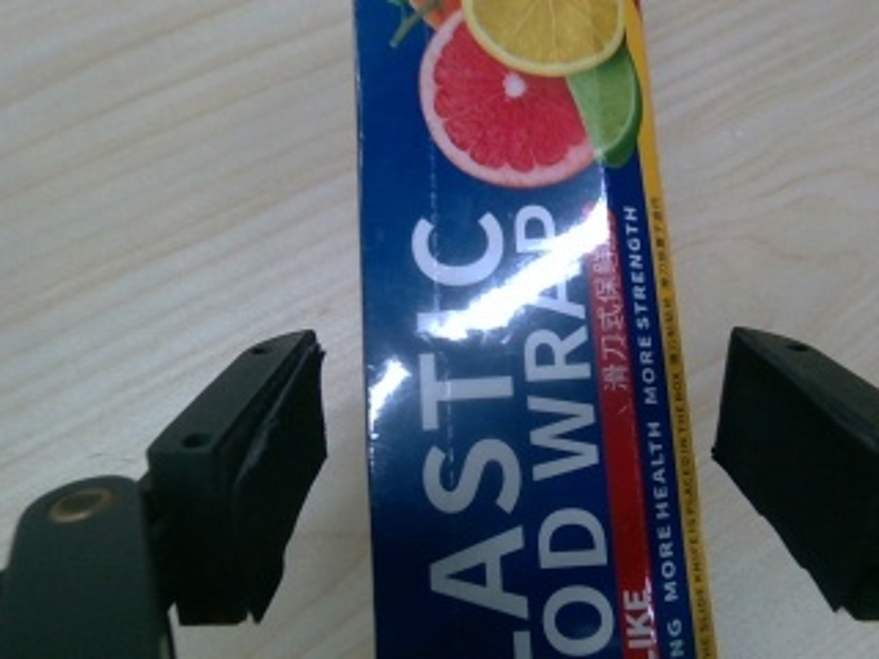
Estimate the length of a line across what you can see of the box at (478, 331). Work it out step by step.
True size ≈ 4.0 cm
Endpoints: (364, 337), (677, 322)
Apparent size = √((677 − 364)² + (337 − 322)²) = 313 px
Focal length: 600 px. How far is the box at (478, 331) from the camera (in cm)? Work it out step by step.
Depth = focal length × true size ÷ apparent size = 600 × 4.0 ÷ 313 = 7.7 cm
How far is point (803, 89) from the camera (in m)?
0.165
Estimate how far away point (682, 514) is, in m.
0.072
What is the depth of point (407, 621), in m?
0.068
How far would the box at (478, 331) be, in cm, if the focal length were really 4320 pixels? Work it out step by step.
Depth = focal length × true size ÷ apparent size = 4320 × 4.0 ÷ 313 = 55.2 cm
